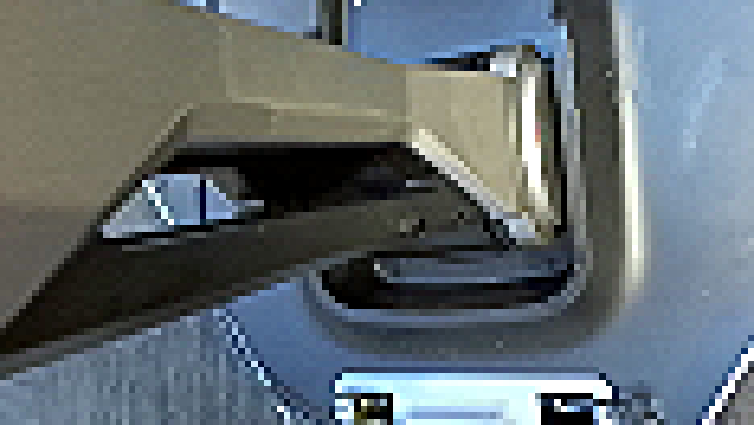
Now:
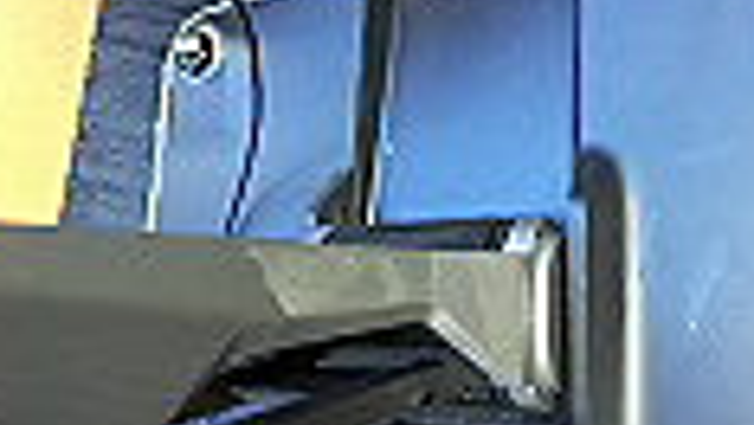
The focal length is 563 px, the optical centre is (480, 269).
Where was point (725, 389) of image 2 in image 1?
[726, 203]
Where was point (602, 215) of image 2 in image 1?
[588, 40]
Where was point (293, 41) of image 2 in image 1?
out of view
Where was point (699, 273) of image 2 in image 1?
[694, 86]
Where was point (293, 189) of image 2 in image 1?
hidden
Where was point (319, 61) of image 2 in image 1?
out of view
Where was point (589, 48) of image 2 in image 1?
out of view
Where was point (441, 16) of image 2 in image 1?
out of view
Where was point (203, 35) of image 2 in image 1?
out of view
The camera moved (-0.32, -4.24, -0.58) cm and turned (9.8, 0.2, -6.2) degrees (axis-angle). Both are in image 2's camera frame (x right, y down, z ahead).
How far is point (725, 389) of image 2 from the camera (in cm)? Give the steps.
Match in image 1: (726, 203)
Lens distortion: small
Corrected for the turn = (726, 203) rotated by (-9.8, -0.2, 6.2) degrees = (724, 326)
Disparity in y = 326 − 389 = -63 px
Pixels from centre = 326 − 269 = 57 px
Depth = (focal length × move down − pixels from centre × move ahead) / disparity = (563 × (-4.24) − 57 × (-0.58)) / (-63) = (-2387.12 − (-33.06)) / (-63) = -2354.06 / (-63) = 37.4 cm
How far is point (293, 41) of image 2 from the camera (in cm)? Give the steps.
Match in image 1: out of view, so can't triangulate
Depth by eye ≈ 53.0 cm
